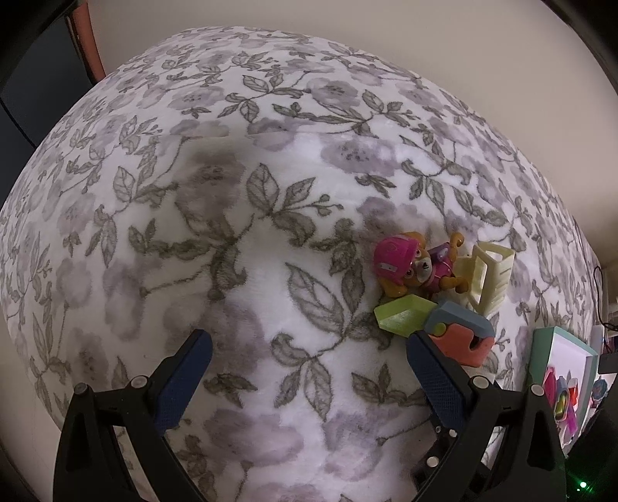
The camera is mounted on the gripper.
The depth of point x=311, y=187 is 0.185 m.
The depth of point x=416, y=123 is 0.230 m.
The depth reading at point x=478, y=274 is 0.147 m.
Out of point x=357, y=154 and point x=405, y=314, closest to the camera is point x=405, y=314.
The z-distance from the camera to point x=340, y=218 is 0.179 m.
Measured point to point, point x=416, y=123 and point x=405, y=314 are 0.233 m apart.
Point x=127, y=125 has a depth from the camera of 0.193 m.
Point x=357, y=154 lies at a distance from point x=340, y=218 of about 0.072 m.
